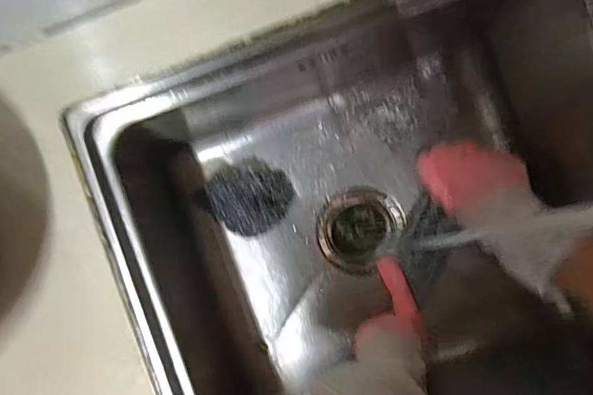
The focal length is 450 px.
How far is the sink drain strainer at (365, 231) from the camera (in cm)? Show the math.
Endpoints: (380, 190), (331, 265)
Physical size ≈ 12.0 cm
Apparent size = sqrt((380 - 331)^2 + (265 - 190)^2) = 90 px
Distance = focal length * physical size / apparent size = 450 * 12.0 / 90 = 60.0 cm
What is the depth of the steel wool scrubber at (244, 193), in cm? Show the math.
Endpoints: (204, 194), (295, 194)
Physical size ≈ 11.2 cm
Apparent size = 295 - 204 = 91 px
Distance = focal length * physical size / apparent size = 450 * 11.2 / 91 = 55.4 cm
